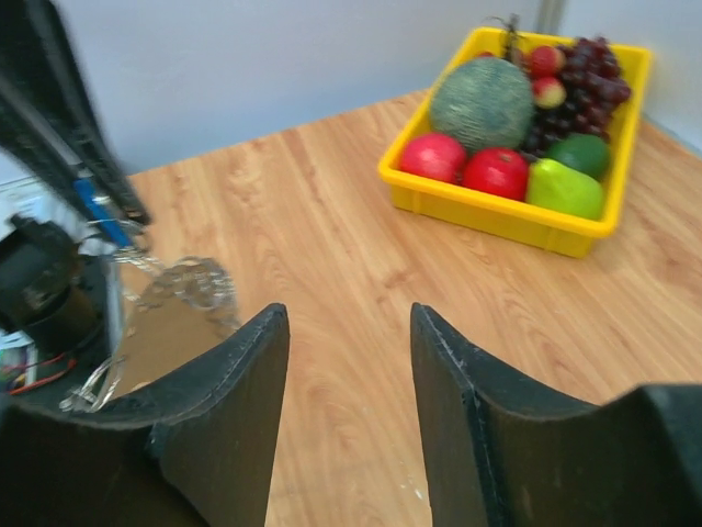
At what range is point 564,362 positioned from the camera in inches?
16.61

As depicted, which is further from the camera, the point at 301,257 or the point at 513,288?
the point at 301,257

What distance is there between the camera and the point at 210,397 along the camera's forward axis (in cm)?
7.8

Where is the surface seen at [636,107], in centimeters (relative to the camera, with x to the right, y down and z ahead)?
(33.6, -18.4, 54.6)

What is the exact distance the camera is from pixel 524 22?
77.0 centimetres

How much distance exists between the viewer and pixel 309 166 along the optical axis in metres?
0.630

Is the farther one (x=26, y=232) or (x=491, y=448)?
(x=26, y=232)

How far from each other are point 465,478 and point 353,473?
0.329 meters

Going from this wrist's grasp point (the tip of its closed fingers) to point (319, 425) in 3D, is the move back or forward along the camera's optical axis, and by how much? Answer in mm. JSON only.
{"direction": "forward", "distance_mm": 255}

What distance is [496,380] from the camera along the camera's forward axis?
0.086 meters

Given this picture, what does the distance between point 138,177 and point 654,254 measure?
641mm

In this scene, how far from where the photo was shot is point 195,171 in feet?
2.113

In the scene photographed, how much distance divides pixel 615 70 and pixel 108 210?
612 millimetres

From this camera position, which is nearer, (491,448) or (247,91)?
(491,448)

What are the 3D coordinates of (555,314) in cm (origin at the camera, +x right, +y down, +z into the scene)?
(19.8, 4.9, 45.5)

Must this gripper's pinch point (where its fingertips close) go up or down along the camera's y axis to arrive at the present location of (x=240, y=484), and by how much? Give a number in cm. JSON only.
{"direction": "down", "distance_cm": 2.5}

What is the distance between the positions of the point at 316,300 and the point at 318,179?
0.191 metres

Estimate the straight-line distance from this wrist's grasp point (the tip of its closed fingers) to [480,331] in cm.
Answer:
33.1

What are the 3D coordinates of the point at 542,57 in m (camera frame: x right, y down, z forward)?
(0.226, -0.243, 0.550)

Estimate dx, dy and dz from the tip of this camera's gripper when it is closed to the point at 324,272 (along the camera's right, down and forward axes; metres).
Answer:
(-0.023, -0.007, 0.362)

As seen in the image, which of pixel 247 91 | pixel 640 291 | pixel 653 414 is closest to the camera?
pixel 653 414

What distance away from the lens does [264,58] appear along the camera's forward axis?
659 millimetres

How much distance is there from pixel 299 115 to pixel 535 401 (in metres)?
0.722

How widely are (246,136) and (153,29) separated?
19.6cm

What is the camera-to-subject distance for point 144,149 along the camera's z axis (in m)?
0.692

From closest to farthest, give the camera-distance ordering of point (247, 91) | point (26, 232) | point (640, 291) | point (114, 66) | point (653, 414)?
point (653, 414) < point (26, 232) < point (640, 291) < point (114, 66) < point (247, 91)

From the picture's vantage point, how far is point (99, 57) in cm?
58.6
